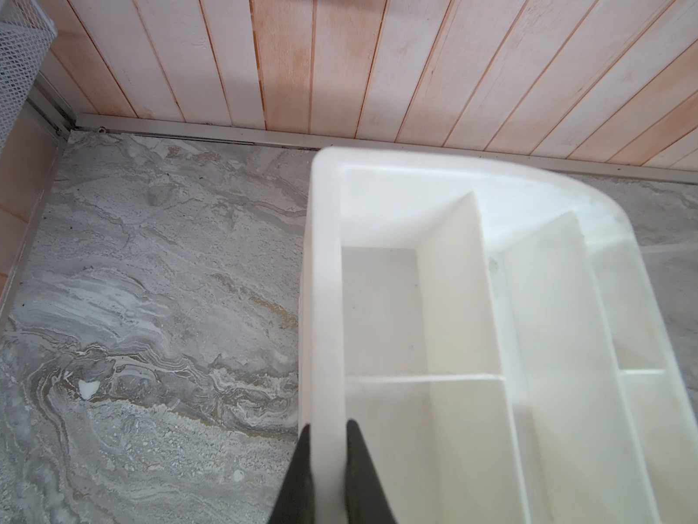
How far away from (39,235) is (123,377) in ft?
0.637

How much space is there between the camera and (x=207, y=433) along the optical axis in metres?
0.289

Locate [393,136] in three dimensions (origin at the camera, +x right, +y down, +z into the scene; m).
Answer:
(0.065, -0.176, 0.451)

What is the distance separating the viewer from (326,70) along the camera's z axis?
0.358 m

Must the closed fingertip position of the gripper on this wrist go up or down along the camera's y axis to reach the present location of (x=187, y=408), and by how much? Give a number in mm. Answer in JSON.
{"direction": "down", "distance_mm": 90}

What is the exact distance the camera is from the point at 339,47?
0.336 metres

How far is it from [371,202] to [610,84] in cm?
43.7

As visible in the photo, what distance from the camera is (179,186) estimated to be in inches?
14.47

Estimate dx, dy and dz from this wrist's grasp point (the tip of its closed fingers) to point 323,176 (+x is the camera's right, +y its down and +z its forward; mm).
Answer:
(-4, -84, 22)

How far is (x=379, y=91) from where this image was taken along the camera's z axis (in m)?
0.385

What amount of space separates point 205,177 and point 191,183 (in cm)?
1.9

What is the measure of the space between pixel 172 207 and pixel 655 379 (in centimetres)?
44.0

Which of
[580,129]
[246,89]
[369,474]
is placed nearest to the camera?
[369,474]

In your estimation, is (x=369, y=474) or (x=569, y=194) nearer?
(x=369, y=474)

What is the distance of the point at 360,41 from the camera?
0.332 m

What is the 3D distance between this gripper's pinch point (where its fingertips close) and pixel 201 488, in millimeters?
275

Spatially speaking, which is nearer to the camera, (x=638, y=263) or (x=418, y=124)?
(x=638, y=263)

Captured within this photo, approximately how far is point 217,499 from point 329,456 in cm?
28.6

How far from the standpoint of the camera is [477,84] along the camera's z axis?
15.06 inches

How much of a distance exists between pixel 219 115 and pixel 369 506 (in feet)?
1.519

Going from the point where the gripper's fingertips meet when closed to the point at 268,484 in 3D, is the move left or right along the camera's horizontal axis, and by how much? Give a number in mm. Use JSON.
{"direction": "left", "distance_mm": 75}

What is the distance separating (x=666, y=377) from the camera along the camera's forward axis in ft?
0.483

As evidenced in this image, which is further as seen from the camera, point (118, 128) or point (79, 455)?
point (118, 128)

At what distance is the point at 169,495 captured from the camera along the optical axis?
10.56 inches

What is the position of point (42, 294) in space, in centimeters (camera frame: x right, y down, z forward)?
(-34.1, 3.3, 30.4)

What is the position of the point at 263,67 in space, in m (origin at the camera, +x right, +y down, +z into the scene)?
(-0.104, -0.219, 0.352)

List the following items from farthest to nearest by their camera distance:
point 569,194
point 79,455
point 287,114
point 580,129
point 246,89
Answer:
point 580,129, point 287,114, point 246,89, point 79,455, point 569,194
